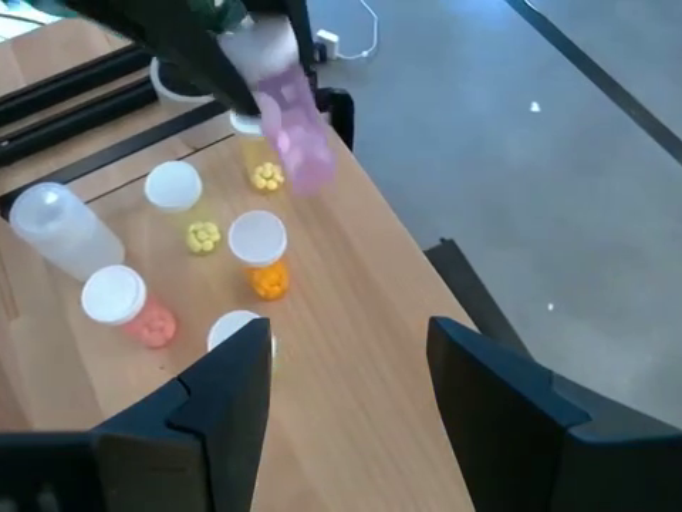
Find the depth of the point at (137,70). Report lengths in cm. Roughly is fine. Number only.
52
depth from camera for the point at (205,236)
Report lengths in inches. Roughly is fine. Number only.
11
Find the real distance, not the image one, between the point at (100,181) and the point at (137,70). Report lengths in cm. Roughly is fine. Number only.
29
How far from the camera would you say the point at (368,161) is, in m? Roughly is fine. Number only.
1.51
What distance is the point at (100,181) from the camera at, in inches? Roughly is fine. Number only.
11
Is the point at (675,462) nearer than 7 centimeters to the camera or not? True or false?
True.
